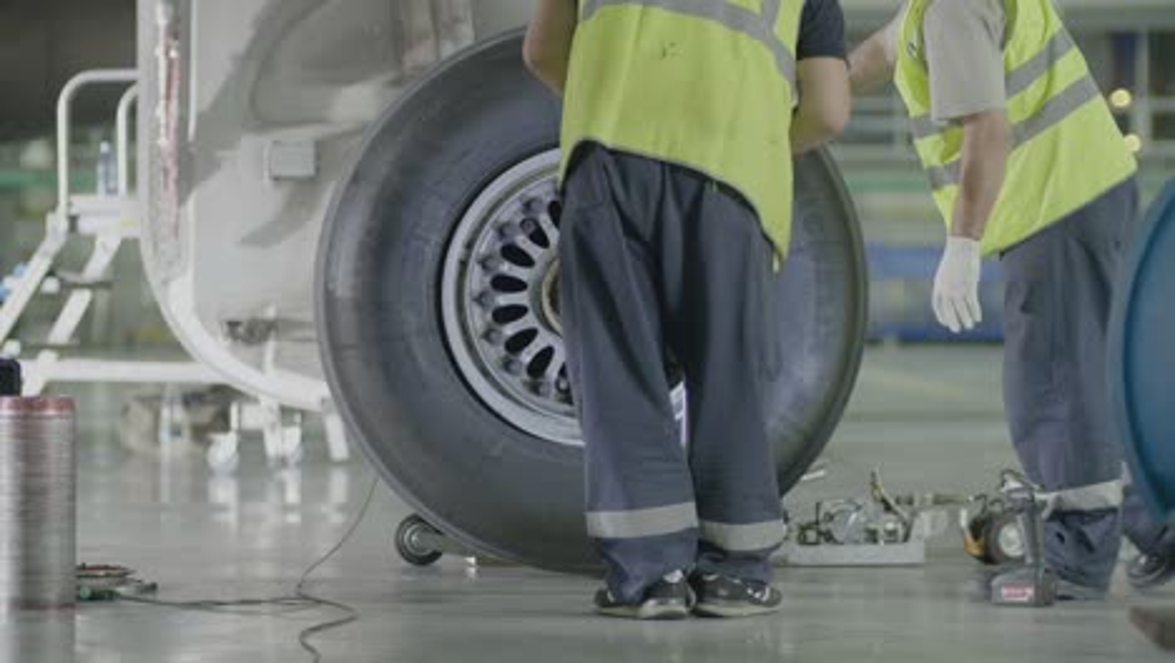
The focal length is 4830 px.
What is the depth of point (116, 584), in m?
8.164
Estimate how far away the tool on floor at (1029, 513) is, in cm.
786.3
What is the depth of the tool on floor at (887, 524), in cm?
918.7
